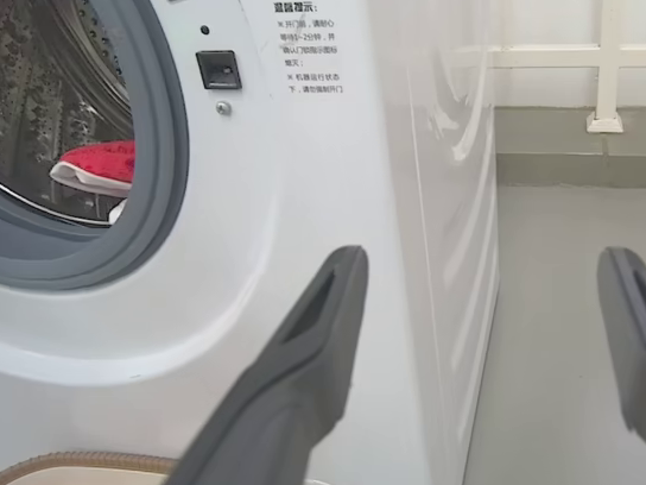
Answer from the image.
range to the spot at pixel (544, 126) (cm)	115
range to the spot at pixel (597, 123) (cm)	108
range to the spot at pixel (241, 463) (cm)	7
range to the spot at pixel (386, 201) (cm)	33
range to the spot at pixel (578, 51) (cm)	104
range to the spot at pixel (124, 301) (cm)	47
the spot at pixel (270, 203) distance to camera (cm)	37
